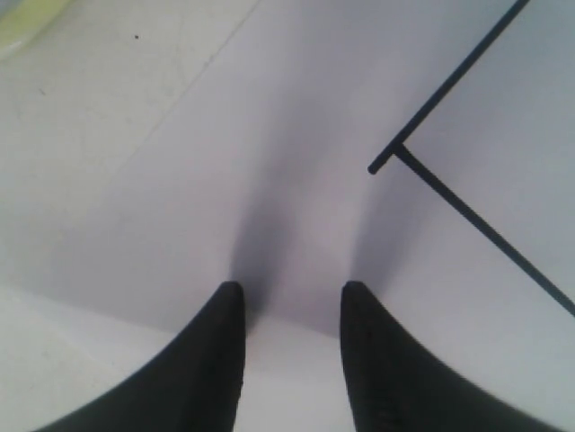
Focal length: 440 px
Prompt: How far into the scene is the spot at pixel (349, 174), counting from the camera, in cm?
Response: 11.7cm

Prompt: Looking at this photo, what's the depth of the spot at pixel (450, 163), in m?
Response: 0.117m

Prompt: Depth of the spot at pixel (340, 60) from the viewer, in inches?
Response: 4.5in

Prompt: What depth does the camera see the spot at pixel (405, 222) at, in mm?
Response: 118mm

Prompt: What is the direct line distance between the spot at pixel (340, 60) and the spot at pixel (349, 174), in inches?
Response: 1.2in

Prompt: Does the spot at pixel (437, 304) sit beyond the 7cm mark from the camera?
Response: yes

